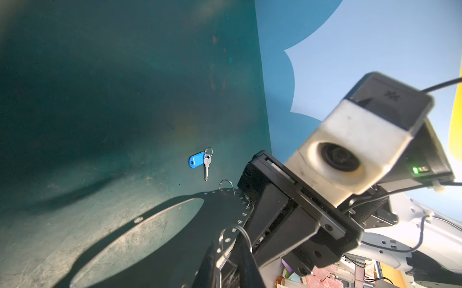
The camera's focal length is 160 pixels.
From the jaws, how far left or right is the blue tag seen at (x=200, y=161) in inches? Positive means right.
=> -2.0
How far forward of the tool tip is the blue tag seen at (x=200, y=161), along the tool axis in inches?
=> 9.1
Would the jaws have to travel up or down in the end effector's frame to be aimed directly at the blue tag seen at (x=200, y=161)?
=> down
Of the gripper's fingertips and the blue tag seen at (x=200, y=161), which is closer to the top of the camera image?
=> the blue tag seen at (x=200, y=161)
